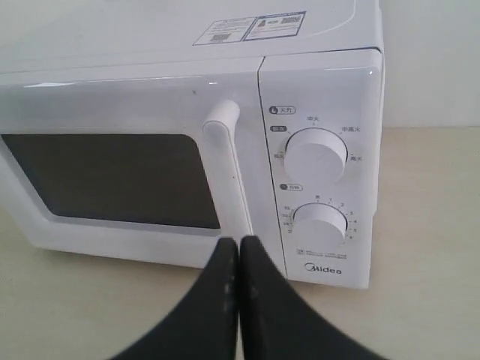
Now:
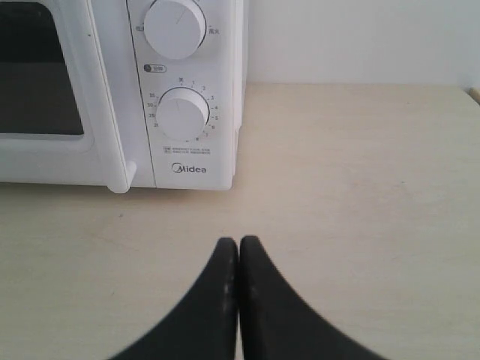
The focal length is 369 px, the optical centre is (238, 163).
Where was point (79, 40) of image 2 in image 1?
[225, 183]
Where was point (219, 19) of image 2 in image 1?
[362, 148]
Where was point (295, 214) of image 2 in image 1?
[445, 325]
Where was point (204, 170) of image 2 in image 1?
[339, 272]
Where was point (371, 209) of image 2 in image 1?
out of view
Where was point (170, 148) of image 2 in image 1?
[304, 251]
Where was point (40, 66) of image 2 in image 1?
[185, 181]
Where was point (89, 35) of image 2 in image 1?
[233, 177]
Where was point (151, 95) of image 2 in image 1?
[286, 208]
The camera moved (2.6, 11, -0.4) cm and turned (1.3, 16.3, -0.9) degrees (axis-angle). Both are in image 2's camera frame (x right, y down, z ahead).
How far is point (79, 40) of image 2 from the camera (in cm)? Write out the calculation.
In image 1: (225, 183)
Lens distortion: small
Corrected for the turn = (225, 183) rotated by (-1.3, -16.3, 0.9) degrees = (115, 192)
Disparity in y = 192 - 40 = 152 px
Pixels from centre = 192 - 163 = 29 px
Depth = (focal length * move down - pixels from centre * move ahead) / disparity = (369 * 11 - 29 * (-0.4)) / 152 = (4059 - (-11.6)) / 152 = 4070.6 / 152 = 26.8 cm
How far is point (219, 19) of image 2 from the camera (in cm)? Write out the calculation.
In image 1: (362, 148)
Lens distortion: small
Corrected for the turn = (362, 148) rotated by (-1.3, -16.3, 0.9) degrees = (253, 158)
Disparity in y = 158 - 19 = 139 px
Pixels from centre = 158 - 163 = -5 px
Depth = (focal length * move down - pixels from centre * move ahead) / disparity = (369 * 11 - (-5) * (-0.4)) / 139 = (4059 - 2) / 139 = 4057 / 139 = 29.2 cm
